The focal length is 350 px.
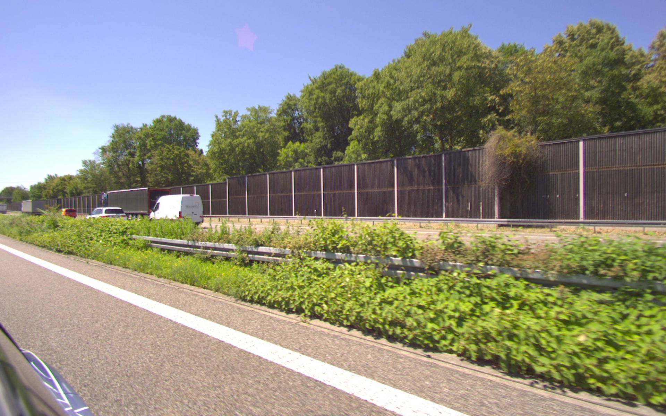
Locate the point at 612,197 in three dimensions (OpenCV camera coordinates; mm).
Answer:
(16077, -545, 19570)

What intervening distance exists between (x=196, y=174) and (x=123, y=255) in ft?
150

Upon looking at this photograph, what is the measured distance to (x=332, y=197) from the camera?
3239 centimetres

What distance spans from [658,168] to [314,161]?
34.6 metres

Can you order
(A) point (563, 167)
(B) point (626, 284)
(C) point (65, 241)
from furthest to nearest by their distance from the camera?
1. (A) point (563, 167)
2. (C) point (65, 241)
3. (B) point (626, 284)

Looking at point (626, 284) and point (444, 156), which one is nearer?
point (626, 284)

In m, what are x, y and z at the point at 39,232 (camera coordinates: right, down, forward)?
(-15.04, 1.32, 18.07)

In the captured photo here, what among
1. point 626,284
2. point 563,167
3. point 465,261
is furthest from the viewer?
point 563,167

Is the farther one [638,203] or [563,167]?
[563,167]

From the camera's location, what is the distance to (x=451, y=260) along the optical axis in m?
4.69

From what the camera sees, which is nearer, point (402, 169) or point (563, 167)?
point (563, 167)

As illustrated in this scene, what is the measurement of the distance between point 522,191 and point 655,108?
15.0 metres

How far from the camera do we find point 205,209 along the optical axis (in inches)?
947

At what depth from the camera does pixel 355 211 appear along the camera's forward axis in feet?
101

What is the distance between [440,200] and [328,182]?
36.2 feet

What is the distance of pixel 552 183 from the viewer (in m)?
21.7

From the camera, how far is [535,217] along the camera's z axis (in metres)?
22.3

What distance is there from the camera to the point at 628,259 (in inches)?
142

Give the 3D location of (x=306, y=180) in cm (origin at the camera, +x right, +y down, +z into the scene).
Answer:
(-212, -256, 3451)

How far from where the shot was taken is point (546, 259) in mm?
4200

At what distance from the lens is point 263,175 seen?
38.9 metres

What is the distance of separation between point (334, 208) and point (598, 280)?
93.6 ft

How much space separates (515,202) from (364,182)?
11.7 meters
